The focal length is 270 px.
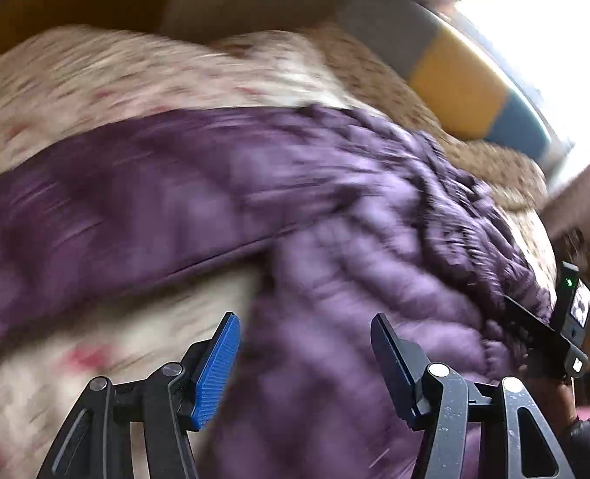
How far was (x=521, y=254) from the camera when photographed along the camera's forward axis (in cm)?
34.3

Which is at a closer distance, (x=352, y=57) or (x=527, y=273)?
(x=527, y=273)

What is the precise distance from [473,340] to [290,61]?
23.69 inches

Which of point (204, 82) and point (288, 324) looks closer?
point (288, 324)

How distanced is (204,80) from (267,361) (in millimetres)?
302

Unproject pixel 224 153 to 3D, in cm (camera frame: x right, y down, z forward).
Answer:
(-4.3, -5.3, 15.3)

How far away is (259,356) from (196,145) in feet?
0.42

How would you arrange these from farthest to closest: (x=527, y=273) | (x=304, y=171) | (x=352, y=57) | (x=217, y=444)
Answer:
(x=352, y=57) → (x=527, y=273) → (x=304, y=171) → (x=217, y=444)

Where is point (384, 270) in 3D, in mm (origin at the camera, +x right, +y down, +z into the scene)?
(60, 21, 170)

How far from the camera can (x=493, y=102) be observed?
721 mm

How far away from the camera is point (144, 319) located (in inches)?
4.77

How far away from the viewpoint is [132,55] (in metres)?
0.27

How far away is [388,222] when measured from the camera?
0.675 feet

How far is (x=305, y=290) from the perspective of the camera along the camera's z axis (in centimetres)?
14.5

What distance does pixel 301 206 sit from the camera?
16.3 centimetres

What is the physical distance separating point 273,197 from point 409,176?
19.9 cm

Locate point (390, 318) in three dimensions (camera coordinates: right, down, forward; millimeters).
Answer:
(61, 51, 158)

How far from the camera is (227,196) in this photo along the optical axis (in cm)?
14.0

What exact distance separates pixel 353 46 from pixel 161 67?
0.73 m

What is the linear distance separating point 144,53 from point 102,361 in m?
0.41

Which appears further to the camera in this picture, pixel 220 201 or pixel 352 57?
pixel 352 57

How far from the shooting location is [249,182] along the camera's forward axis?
150 millimetres

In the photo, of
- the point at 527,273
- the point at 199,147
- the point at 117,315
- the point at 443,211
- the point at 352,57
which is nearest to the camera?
the point at 117,315
